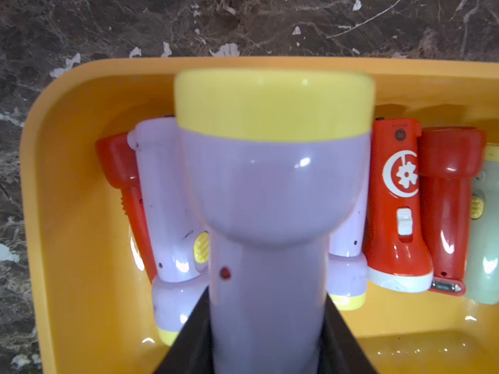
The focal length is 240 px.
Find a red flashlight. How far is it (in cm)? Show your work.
Location: (451, 146)
Opposite edges: (435, 290), (453, 127)
Size in pixels = √((453 - 435)² + (290 - 127)²) = 164 px
True size ≈ 11.4 cm
Depth = focal length × true size / size in pixels = 240 × 11.4 / 164 = 16.7 cm
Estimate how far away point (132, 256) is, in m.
0.20
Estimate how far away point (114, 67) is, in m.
0.12
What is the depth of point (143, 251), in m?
0.15
